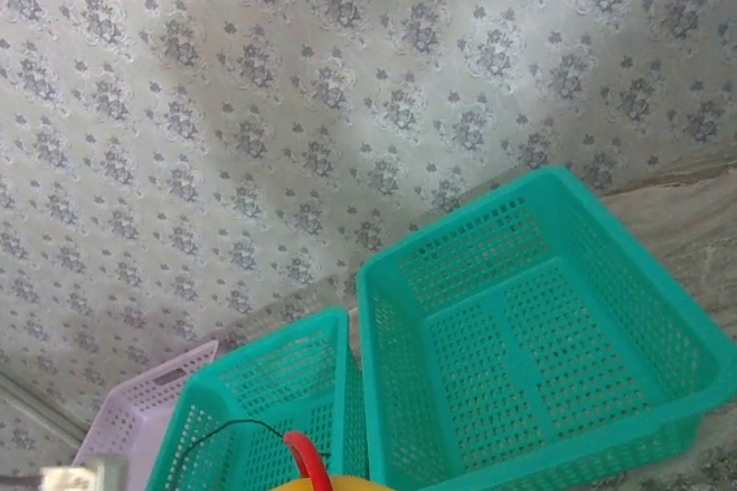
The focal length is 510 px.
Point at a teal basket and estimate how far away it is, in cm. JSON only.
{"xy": [542, 363], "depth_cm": 51.2}
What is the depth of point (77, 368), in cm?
91.6
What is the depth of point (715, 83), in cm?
55.1
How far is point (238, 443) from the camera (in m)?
0.687
